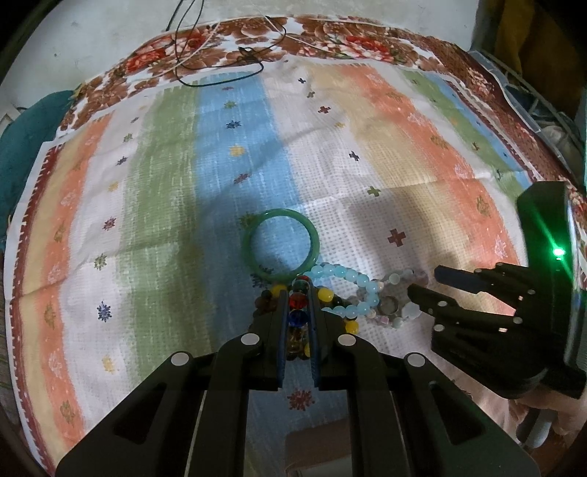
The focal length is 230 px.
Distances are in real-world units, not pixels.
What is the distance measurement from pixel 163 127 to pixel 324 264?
13.15 inches

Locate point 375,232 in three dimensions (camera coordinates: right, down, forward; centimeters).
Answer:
(8.0, -1.0, 22.5)

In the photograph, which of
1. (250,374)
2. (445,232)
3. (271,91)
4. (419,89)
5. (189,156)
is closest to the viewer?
(250,374)

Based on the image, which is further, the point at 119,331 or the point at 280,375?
the point at 119,331

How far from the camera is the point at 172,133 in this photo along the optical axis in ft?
0.922

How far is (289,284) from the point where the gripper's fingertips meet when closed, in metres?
0.071

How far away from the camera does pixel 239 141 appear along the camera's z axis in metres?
0.276

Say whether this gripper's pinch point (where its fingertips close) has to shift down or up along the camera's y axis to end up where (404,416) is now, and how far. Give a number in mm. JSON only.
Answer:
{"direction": "down", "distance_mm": 22}

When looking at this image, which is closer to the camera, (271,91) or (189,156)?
(189,156)

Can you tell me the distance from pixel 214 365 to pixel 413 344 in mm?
186

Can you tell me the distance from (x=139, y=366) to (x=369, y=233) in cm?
26.8

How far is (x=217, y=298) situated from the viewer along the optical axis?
19.2 centimetres

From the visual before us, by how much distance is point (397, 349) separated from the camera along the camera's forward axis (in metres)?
0.176

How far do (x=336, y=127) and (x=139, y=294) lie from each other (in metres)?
0.316

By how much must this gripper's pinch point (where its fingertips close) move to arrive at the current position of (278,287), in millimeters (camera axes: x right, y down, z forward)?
(-17, 5, 65)

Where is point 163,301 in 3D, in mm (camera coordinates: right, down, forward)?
(-129, 57, 184)

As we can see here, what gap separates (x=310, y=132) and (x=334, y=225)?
14.3 cm

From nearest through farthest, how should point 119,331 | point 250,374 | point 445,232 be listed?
point 250,374
point 119,331
point 445,232

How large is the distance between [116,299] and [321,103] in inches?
15.62

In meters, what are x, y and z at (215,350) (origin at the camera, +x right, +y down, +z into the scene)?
(-0.071, 0.094, 0.170)

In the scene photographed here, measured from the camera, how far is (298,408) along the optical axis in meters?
0.154

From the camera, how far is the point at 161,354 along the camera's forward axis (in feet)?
0.527

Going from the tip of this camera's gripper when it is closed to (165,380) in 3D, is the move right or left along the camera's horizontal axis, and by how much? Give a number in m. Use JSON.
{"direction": "left", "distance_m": 0.043}

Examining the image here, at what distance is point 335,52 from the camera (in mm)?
448

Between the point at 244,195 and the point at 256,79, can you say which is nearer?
the point at 244,195

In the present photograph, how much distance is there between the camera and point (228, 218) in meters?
0.225

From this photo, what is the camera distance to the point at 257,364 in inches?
2.78
